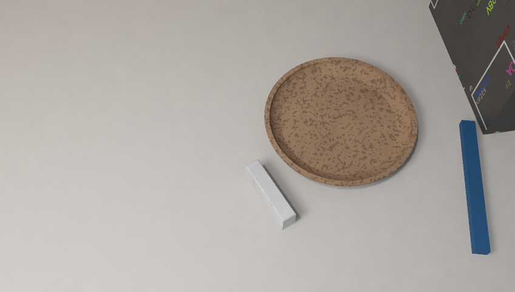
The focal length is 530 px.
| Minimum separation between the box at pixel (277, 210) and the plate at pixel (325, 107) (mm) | 18 millimetres |
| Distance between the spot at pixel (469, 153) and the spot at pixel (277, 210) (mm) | 176 millimetres |
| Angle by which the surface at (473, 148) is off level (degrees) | 0° |
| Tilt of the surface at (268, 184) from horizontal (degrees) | 0° |
